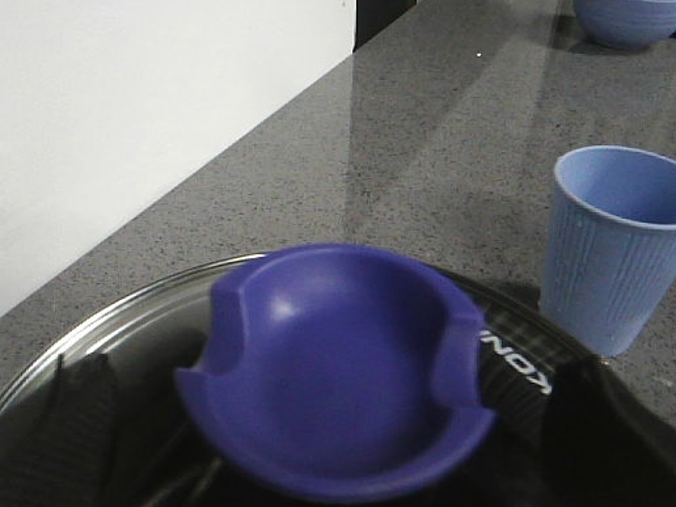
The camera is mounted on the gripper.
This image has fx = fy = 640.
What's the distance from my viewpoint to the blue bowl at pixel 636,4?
71.7 cm
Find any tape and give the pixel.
can't see any tape
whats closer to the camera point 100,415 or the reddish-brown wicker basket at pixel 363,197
not found
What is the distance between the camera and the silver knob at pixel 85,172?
no silver knob visible
